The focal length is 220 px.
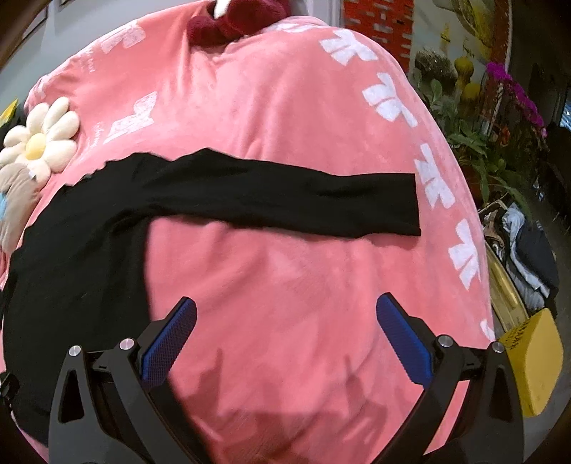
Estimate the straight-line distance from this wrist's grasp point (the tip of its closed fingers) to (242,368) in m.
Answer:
0.08

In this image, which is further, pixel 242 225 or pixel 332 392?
pixel 242 225

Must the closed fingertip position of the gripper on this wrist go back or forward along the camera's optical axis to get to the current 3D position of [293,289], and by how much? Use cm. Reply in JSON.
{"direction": "forward", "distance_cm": 7.6}

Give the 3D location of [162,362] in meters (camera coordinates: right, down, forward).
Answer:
(-0.050, 0.054, 0.068)

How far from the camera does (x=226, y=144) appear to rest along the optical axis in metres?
0.36

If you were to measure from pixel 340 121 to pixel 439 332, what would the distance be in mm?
334

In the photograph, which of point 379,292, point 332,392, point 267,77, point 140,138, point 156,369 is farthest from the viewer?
point 140,138

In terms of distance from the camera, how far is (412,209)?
0.25 m

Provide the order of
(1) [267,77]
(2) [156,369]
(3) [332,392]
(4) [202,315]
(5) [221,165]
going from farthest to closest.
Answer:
(1) [267,77]
(5) [221,165]
(4) [202,315]
(3) [332,392]
(2) [156,369]

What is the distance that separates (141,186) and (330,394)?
1.086ft

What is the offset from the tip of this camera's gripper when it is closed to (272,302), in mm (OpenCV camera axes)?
(-13, 27, 61)

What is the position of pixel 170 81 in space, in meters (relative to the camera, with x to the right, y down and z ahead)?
(-0.428, -0.558, 0.588)

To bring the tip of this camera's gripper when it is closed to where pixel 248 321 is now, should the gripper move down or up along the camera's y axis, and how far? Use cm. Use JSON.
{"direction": "down", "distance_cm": 4.0}

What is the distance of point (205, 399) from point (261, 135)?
0.35m

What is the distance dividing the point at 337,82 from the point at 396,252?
0.958 ft

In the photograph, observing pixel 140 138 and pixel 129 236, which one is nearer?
pixel 129 236

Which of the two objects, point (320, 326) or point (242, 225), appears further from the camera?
point (242, 225)

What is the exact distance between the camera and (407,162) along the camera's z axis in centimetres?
27.6

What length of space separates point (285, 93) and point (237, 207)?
230 mm

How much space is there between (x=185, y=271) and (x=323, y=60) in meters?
0.40

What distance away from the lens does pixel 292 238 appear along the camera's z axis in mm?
250

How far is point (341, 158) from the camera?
0.977 ft

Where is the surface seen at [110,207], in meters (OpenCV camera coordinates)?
(-0.234, -0.032, 0.222)

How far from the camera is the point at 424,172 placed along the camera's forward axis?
279 mm

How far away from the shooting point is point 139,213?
218 millimetres

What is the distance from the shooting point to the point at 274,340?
165 mm

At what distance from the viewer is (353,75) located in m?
0.30
